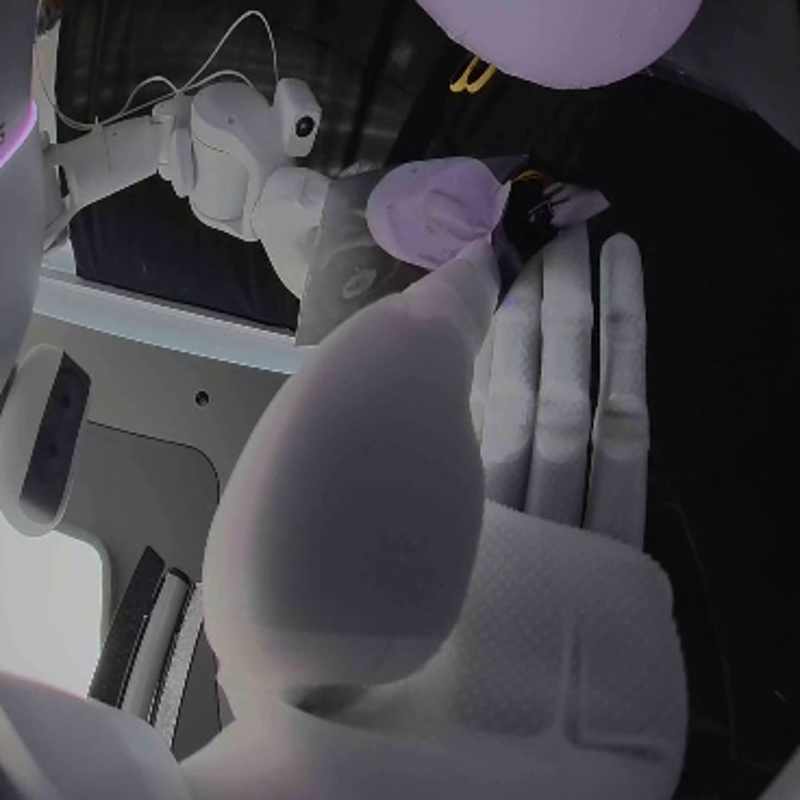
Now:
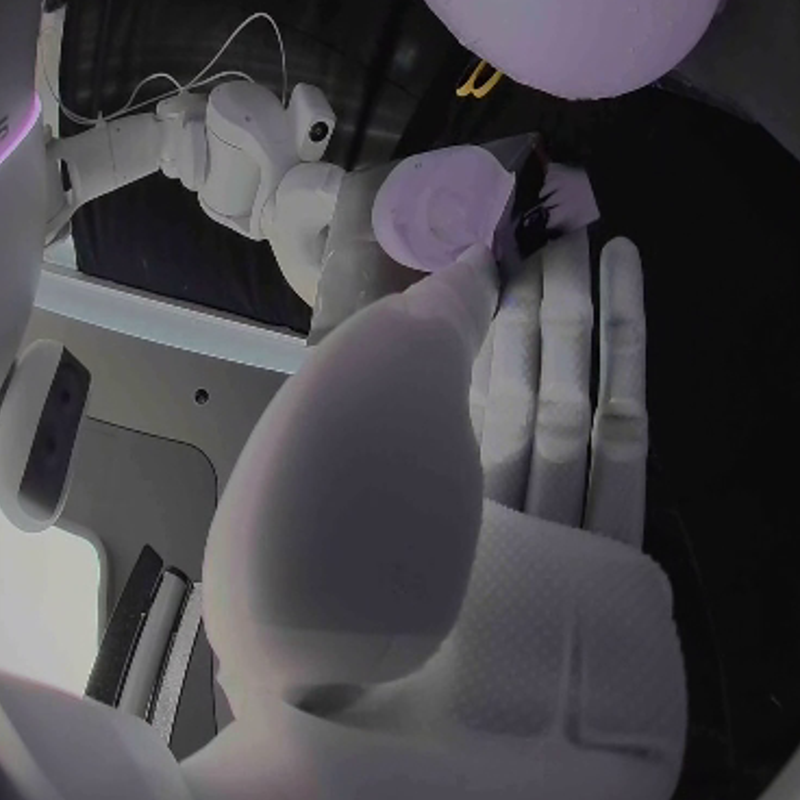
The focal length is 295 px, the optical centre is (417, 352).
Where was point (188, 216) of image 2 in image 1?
[186, 218]
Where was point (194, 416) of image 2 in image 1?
[195, 418]
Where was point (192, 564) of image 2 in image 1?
[193, 565]
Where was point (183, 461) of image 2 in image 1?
[184, 464]
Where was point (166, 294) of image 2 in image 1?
[165, 297]
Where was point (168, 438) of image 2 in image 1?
[169, 440]
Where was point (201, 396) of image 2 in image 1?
[201, 398]
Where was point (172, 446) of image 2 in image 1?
[173, 449]
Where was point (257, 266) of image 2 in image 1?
[255, 267]
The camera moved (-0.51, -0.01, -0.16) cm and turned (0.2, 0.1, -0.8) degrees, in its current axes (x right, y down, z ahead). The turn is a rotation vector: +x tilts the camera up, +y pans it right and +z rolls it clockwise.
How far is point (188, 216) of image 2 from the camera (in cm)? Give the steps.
Same point in image 1: (186, 218)
Lens distortion: too large to triangulate
Depth ≈ 102.2 cm
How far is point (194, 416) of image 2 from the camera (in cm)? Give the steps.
Same point in image 1: (195, 418)
Lens distortion: too large to triangulate
Depth ≈ 117.8 cm
